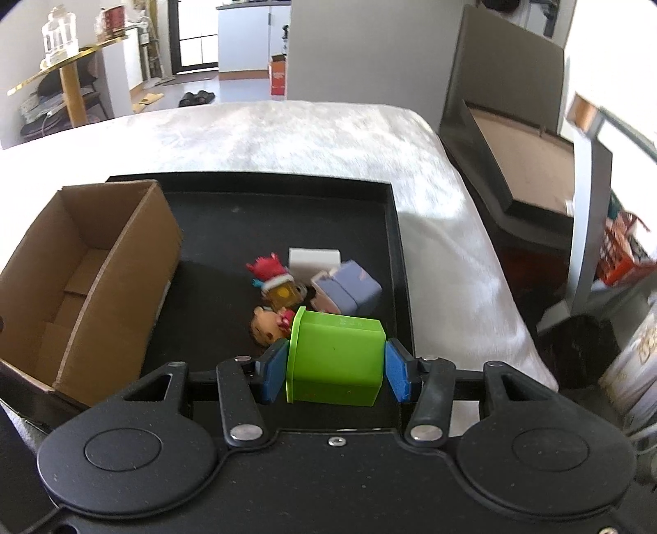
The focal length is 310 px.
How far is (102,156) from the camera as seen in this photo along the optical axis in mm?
440

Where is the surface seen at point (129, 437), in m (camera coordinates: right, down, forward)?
(-0.044, 0.035, 0.046)

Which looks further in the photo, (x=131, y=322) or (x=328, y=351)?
(x=131, y=322)

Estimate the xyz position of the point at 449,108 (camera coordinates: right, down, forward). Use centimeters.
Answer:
(26.8, -38.5, 62.1)

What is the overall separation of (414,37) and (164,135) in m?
1.24

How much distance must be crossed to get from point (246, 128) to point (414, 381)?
1.807 feet

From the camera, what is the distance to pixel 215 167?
0.41m

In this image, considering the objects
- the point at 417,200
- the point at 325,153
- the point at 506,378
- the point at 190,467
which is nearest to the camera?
the point at 190,467

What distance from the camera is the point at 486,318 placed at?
10.18 inches

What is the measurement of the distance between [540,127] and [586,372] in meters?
0.55

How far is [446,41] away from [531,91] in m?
0.80

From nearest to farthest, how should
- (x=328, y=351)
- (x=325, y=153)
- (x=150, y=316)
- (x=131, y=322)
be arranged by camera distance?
1. (x=328, y=351)
2. (x=131, y=322)
3. (x=150, y=316)
4. (x=325, y=153)

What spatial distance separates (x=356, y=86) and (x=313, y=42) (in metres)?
0.32

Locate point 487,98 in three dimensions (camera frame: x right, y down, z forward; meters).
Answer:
(0.372, -0.426, 0.605)

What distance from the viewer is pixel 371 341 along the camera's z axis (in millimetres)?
129

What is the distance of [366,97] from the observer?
53.38 inches

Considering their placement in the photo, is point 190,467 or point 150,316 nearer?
point 190,467

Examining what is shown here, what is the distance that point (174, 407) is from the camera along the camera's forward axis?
0.06 m

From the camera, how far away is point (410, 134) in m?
0.51

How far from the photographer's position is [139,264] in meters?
0.20

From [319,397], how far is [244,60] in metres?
2.70

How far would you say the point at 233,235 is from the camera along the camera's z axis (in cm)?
30.6

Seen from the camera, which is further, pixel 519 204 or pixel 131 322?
pixel 519 204
